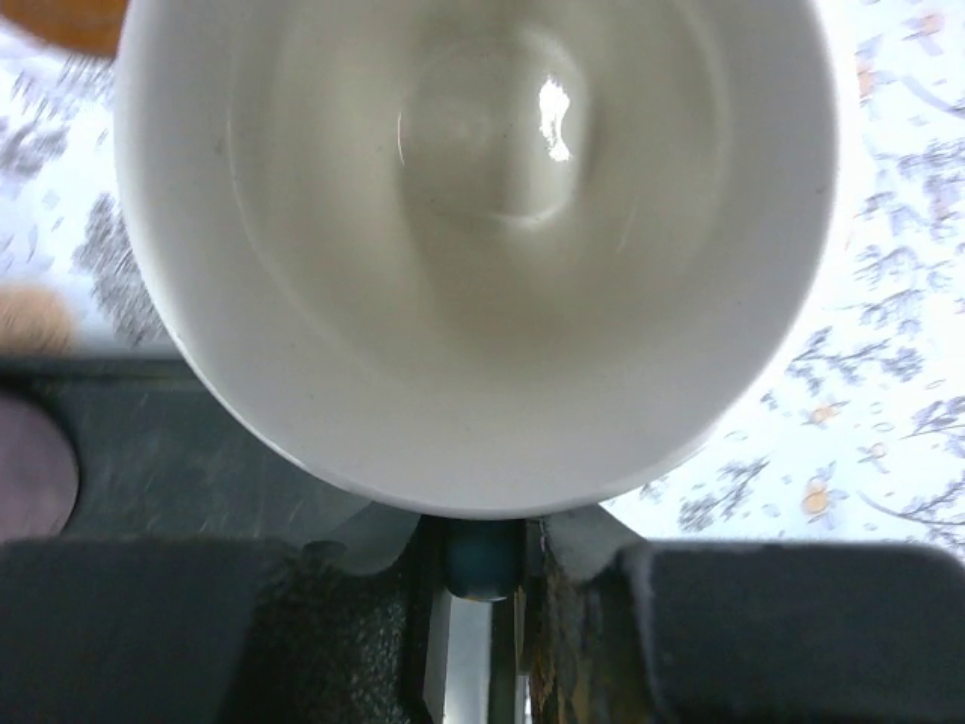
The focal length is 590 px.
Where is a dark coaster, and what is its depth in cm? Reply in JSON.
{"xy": [38, 463], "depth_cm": 23.0}
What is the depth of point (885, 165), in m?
0.276
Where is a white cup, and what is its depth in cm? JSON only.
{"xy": [480, 249], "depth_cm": 13.1}
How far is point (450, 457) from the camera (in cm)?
8.4
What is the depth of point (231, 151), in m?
0.080
